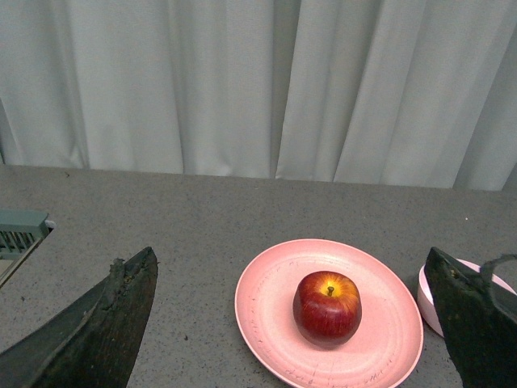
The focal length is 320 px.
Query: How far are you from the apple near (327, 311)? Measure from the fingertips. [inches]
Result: 10.3
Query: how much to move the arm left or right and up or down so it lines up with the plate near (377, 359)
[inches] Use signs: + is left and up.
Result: [-5.0, -10.9]
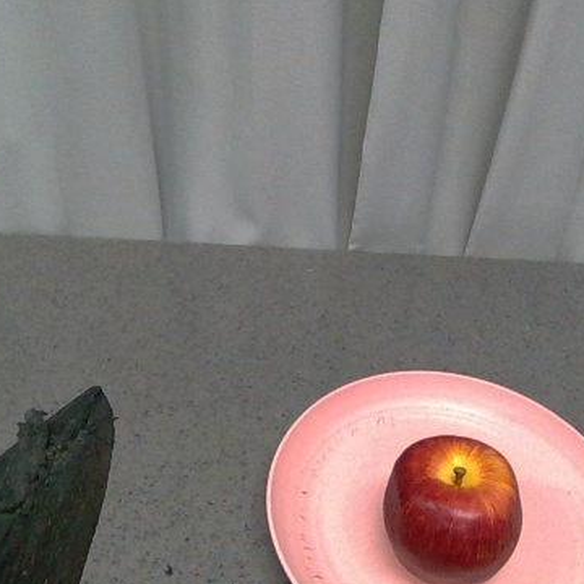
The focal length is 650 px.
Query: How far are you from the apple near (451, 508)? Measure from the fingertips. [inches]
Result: 10.3
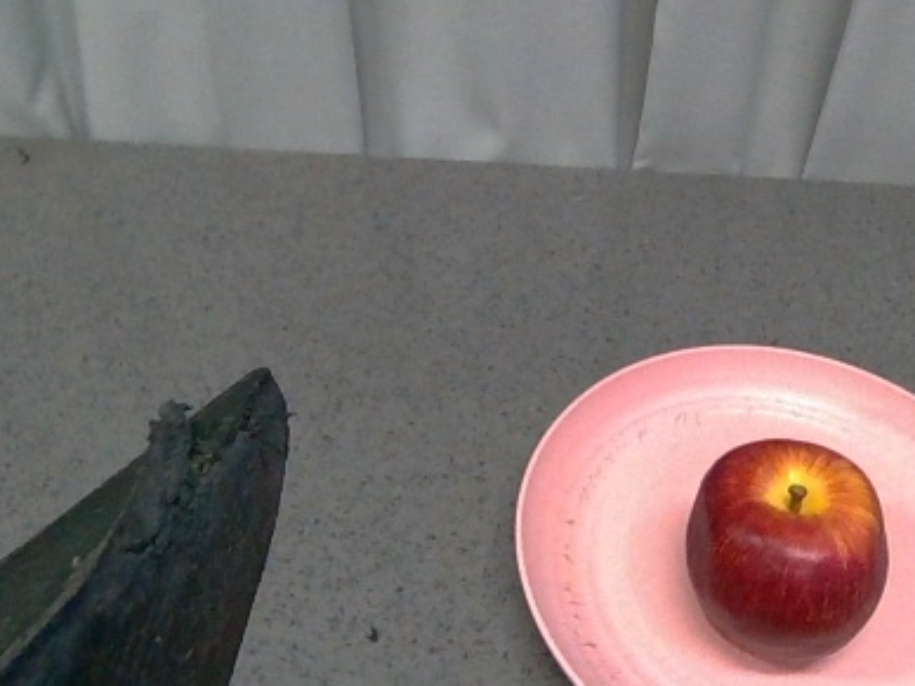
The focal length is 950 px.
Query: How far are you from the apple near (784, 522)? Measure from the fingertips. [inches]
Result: 10.4
